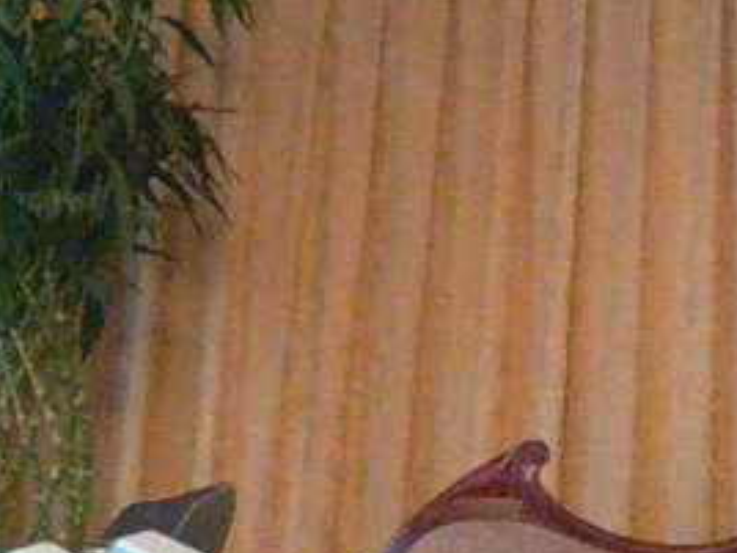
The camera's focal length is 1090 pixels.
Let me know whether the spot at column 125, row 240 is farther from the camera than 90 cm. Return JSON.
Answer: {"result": true}
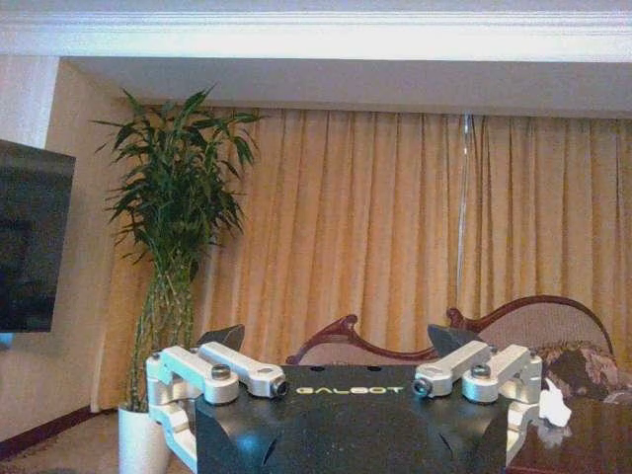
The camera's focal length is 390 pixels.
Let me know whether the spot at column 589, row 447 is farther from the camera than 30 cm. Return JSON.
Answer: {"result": true}
